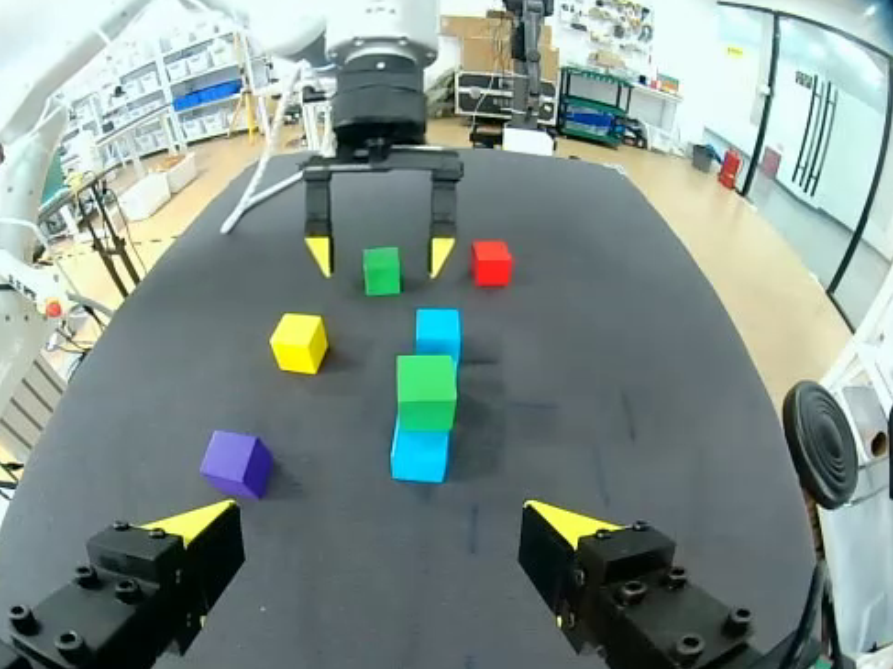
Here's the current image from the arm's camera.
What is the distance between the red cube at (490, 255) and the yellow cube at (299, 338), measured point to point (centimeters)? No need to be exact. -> 18 cm.
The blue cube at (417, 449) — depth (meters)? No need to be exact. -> 0.21 m.
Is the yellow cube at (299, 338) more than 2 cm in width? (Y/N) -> Y.
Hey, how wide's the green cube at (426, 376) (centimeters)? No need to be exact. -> 3 cm.
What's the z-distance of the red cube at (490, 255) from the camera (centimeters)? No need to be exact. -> 32 cm.
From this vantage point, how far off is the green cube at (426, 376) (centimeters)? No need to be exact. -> 20 cm.
